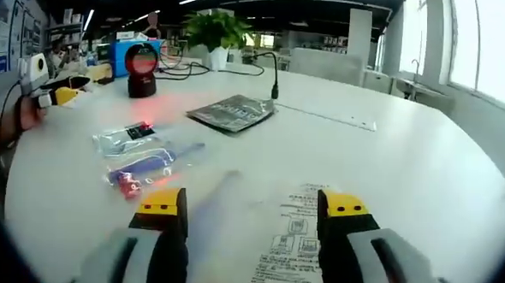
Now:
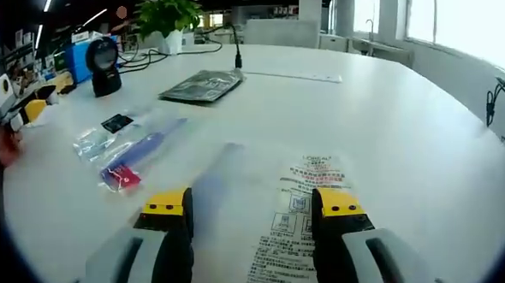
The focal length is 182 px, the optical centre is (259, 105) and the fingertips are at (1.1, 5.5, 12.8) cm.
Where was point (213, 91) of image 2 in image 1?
[241, 120]
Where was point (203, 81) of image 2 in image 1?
[233, 108]
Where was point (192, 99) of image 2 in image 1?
[216, 125]
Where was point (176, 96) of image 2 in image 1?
[203, 118]
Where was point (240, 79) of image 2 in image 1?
[271, 111]
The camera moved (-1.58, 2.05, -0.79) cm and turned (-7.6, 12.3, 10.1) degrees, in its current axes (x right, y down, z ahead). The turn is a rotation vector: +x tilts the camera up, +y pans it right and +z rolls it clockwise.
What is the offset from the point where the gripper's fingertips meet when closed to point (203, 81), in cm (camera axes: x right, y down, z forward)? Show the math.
Match in image 1: (233, 108)
Lens distortion: too large to triangulate
Depth by eye ≈ 33.5 cm
Right of the camera ≈ -10.8 cm
Down from the camera ≈ -4.5 cm
From the fingertips = (right, down, depth) - fingertips = (-10.8, -4.5, 33.5) - (1.1, 5.5, 12.8) = (-11.9, -10.0, 20.7) cm
Between the fingers? no
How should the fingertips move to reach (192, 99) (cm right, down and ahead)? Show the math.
Match in image 1: (216, 125)
Lens distortion: too large to triangulate
Depth by eye ≈ 26.6 cm
Right of the camera ≈ -10.4 cm
Down from the camera ≈ -0.9 cm
From the fingertips = (right, down, depth) - fingertips = (-10.4, -0.9, 26.6) - (1.1, 5.5, 12.8) = (-11.5, -6.4, 13.8) cm
Between the fingers? no
